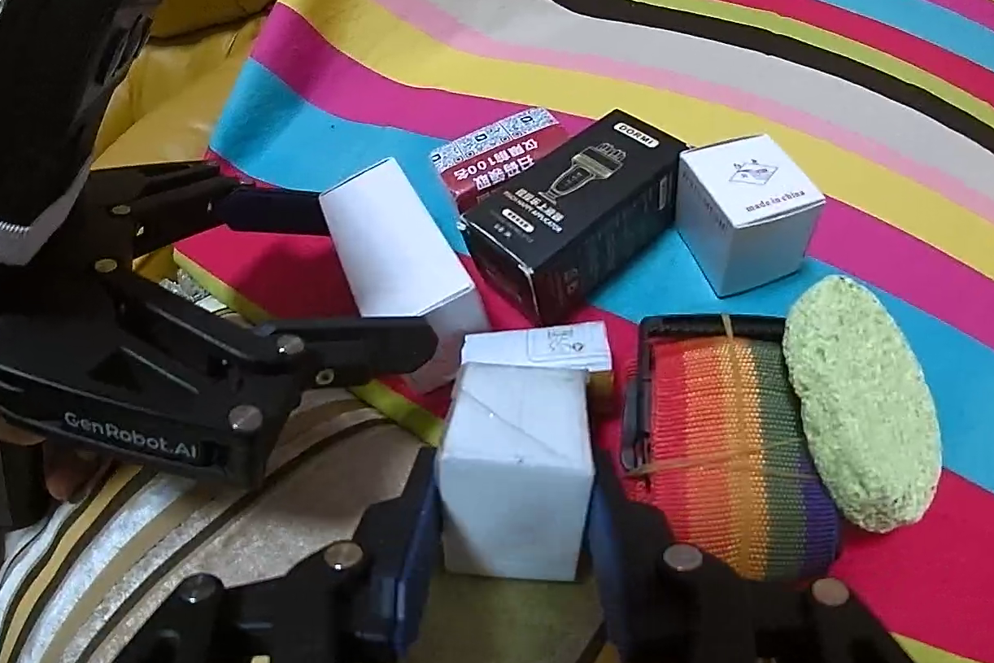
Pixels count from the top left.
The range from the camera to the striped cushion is 10.5 centimeters.
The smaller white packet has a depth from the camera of 14.8 centimeters.
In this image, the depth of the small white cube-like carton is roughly 10.0 centimeters.
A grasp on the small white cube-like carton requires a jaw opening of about 3.3 centimeters.
